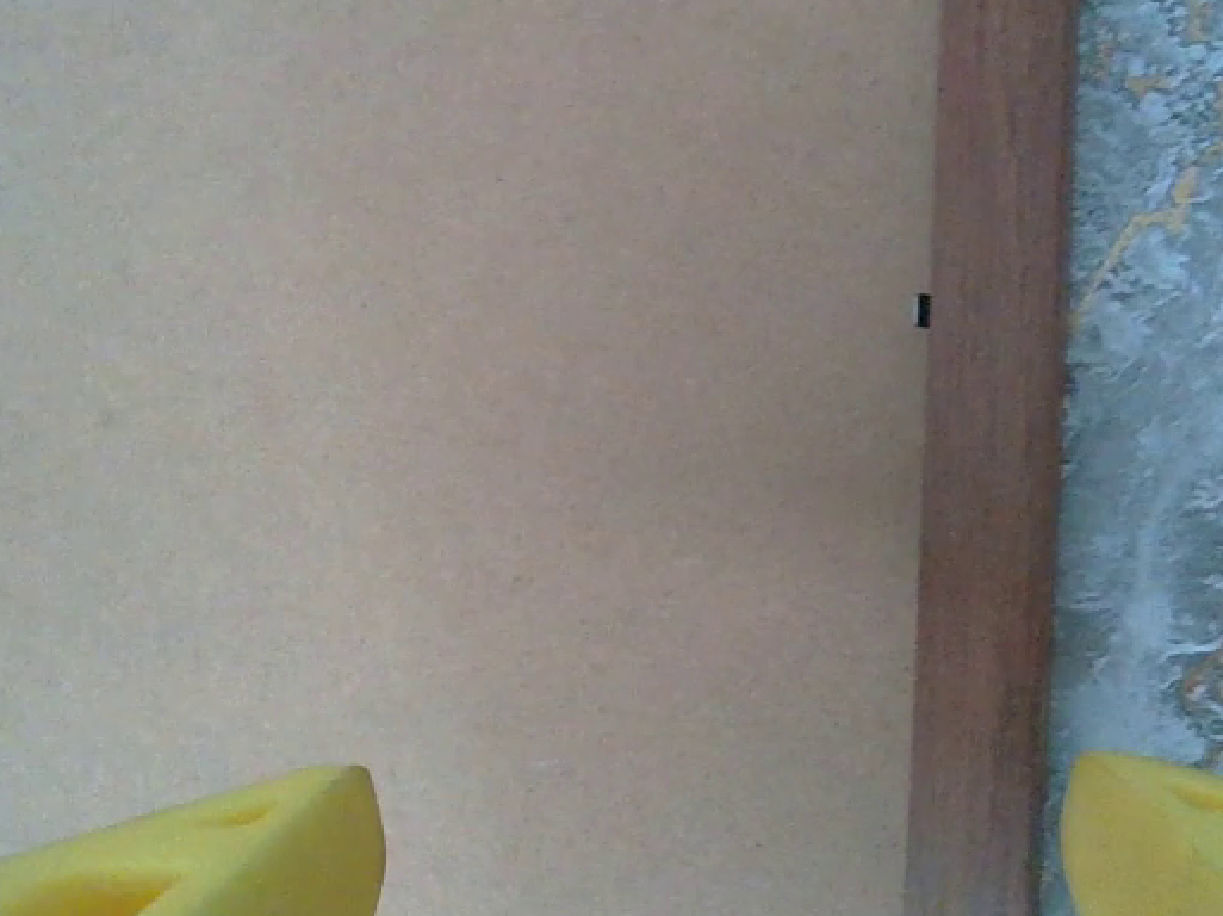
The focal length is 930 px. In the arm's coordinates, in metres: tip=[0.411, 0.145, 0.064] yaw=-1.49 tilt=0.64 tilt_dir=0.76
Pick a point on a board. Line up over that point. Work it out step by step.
Board: pixel (423, 359)
Where the gripper would land: (843, 714)
Error right in the picture ~ -0.070 m
Error up in the picture ~ 0.055 m
Picture right, in the arm's axes = (cos(yaw), sin(yaw)) = (cos(-1.49), sin(-1.49)) = (0.081, -0.997)
Picture up, in the arm's axes = (-sin(yaw), cos(yaw)) = (0.997, 0.081)
Move = error right * picture right + error up * picture up = -0.070 * (0.081, -0.997) + 0.055 * (0.997, 0.081) = (0.049, 0.074) m
Goal = tip + move = (0.411, 0.145) + (0.049, 0.074) = (0.460, 0.219) m
Distance to move = sqrt(0.049**2 + 0.074**2) = 0.089 m
Lined up before moving (within 0.02 m)? 0.089 >= 0.02, so no
